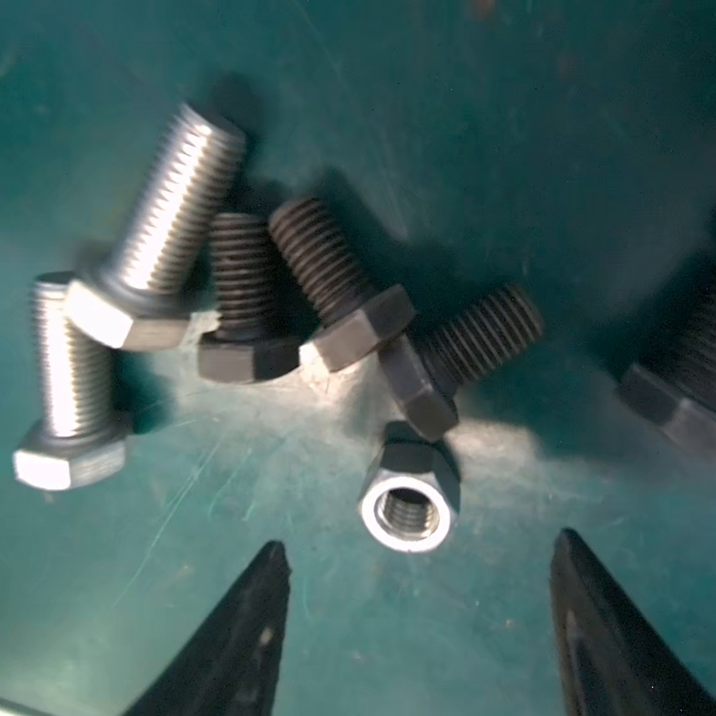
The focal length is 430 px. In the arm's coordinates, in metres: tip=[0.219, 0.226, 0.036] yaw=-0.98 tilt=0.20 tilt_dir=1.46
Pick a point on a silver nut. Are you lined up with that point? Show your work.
Silver nut: at (405, 503)
Where the gripper would land: (412, 521)
Error right in the picture ≈ -0.002 m
Error up in the picture ≈ 0.000 m
Picture right, in the arm's axes = (cos(yaw), sin(yaw)) = (cos(-0.98), sin(-0.98)) = (0.557, -0.830)
Picture up, in the arm's axes = (-sin(yaw), cos(yaw)) = (0.830, 0.557)
Move = error right × picture right + error up × picture up = -0.002 × (0.557, -0.830) + 0.000 × (0.830, 0.557) = (-0.001, 0.002) m
Goal = tip + move = (0.219, 0.226) + (-0.001, 0.002) = (0.218, 0.228) m
Length of the move = √((-0.001)² + 0.002²) = 0.002 m
Lined up (within 0.02 m)? 0.002 < 0.02, so yes
